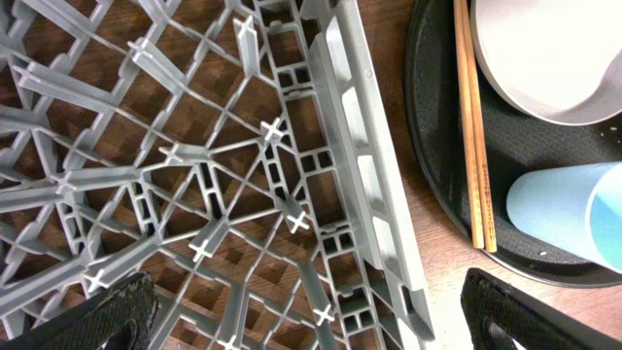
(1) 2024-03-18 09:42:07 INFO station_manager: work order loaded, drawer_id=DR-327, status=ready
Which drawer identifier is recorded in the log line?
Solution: DR-327
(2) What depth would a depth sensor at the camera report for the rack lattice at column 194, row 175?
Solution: I'd estimate 24.5 cm.
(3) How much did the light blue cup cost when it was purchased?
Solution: The price of the cup cannot be determined from the photo.
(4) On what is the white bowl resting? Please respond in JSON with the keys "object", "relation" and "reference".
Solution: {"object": "white bowl", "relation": "on", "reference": "black tray"}
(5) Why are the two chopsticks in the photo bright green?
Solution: The chopsticks are not green; they are a light brown, wood-like colour.
